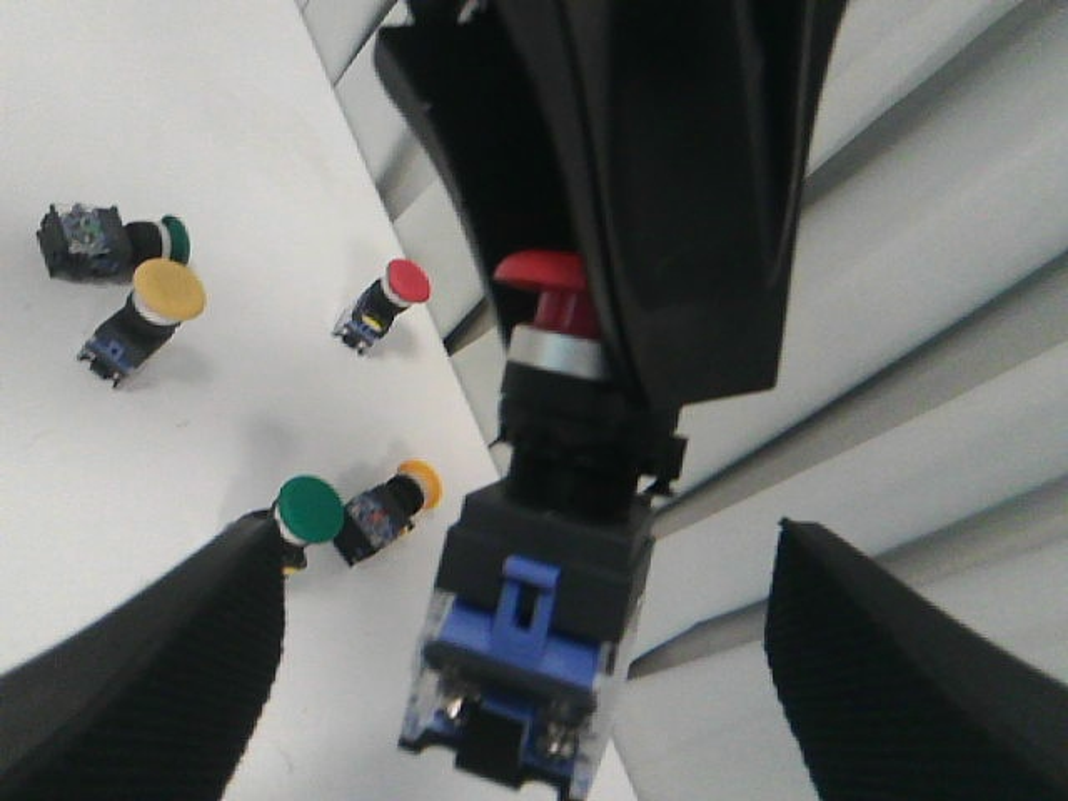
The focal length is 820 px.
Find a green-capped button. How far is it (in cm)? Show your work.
Position in the image: (309, 504)
Edges: (310, 476), (310, 543)
Size in the image = 543 − 476 = 67 px
Physical size ≈ 3.7 cm
Depth = focal length × physical size ÷ size in the image = 820 × 3.7 ÷ 67 = 45.3 cm
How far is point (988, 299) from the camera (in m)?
0.46
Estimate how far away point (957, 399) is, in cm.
44.6
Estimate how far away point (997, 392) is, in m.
0.43
